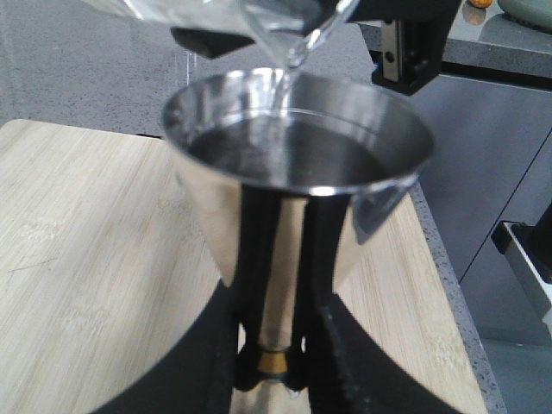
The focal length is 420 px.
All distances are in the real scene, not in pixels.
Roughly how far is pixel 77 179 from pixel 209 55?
17.0 centimetres

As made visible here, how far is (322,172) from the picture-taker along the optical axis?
11.1cm

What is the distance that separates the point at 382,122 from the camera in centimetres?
11.1

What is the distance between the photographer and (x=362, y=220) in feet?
0.26

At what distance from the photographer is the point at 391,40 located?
0.15 meters

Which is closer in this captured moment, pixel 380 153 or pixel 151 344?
pixel 380 153

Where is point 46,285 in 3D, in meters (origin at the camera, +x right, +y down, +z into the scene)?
(-0.103, 0.043, 0.193)

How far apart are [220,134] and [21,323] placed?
132mm

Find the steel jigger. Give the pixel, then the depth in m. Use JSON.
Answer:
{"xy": [294, 172], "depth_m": 0.112}

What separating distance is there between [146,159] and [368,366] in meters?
0.23

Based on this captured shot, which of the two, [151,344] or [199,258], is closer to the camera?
[151,344]

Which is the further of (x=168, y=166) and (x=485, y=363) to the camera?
(x=168, y=166)

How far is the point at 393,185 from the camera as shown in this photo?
77 millimetres

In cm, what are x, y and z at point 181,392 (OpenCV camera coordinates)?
(-1.4, 3.0, 6.4)

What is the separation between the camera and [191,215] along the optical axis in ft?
0.79

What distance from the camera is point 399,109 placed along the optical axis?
0.11 metres

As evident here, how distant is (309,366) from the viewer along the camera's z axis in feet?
0.24

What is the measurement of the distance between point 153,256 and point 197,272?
0.081ft
